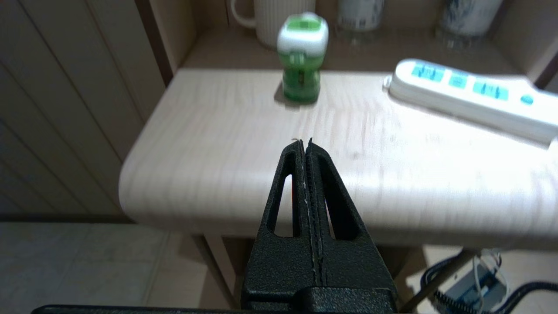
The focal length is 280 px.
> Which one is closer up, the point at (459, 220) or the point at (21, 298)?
point at (459, 220)
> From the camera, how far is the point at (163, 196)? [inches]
10.7
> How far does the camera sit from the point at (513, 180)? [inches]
10.1
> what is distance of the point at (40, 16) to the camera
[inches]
22.2
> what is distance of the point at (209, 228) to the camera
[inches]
11.4
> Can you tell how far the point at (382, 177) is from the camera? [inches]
10.4
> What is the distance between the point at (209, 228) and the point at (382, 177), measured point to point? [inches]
6.9
